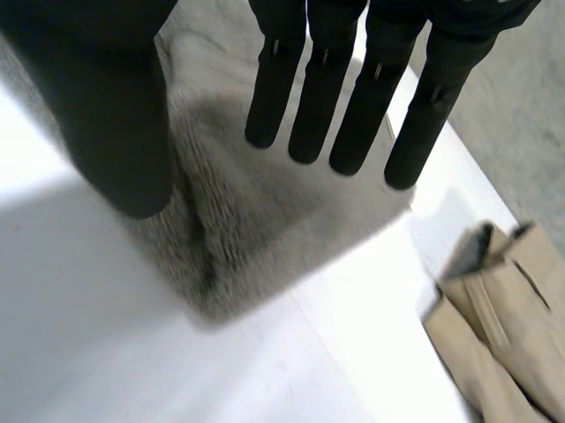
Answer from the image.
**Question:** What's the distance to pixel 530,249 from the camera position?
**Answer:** about 13 in

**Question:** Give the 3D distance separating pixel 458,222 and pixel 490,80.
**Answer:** about 12 in

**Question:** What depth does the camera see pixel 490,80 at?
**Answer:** about 22 in

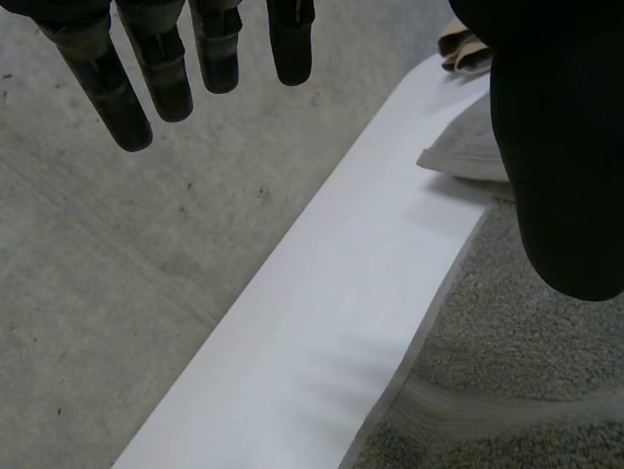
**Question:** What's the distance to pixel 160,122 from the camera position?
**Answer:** about 25 in

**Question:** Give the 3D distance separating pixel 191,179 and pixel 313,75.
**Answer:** about 12 in

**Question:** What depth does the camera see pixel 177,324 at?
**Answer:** about 25 in

